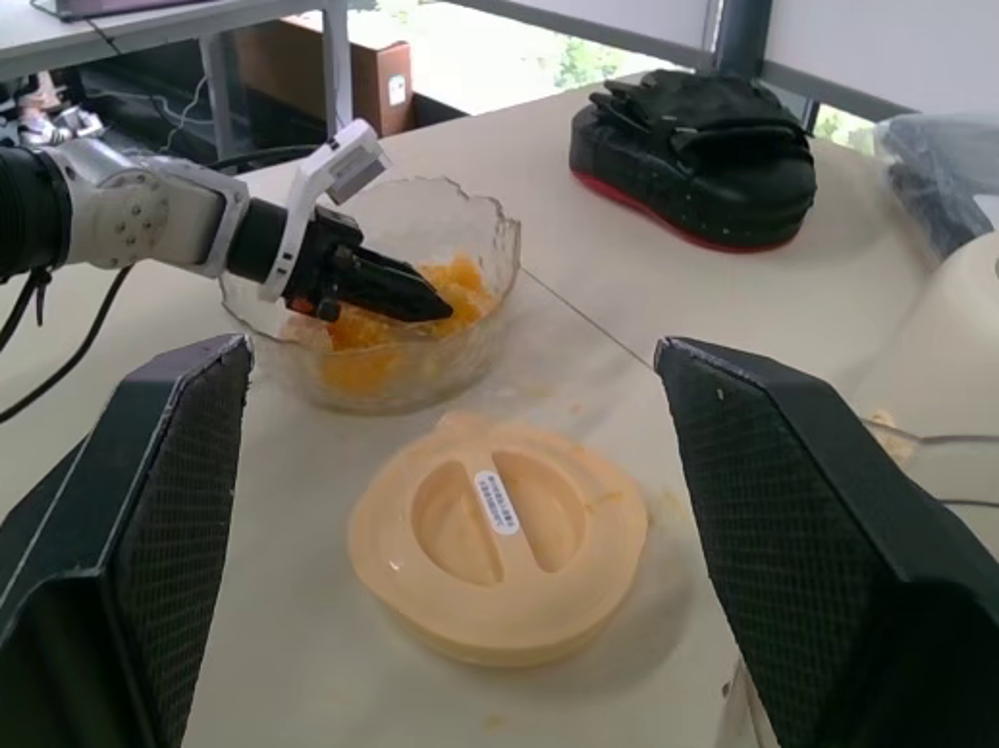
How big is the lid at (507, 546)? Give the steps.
Physical span ≈ 12.3 cm
Edge pixels: (380, 470), (612, 609)
Apparent span = √((612 − 380)² + (609 − 470)²) = 270 px
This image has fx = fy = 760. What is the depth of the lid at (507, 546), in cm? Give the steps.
Depth = focal length × physical span / apparent span = 760 × 12.3 / 270 = 34.6 cm
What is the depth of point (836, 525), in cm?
6.4
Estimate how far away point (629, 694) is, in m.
0.301
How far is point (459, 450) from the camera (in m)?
0.386
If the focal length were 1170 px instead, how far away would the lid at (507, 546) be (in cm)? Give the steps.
Depth = focal length × physical span / apparent span = 1170 × 12.3 / 270 = 53.3 cm
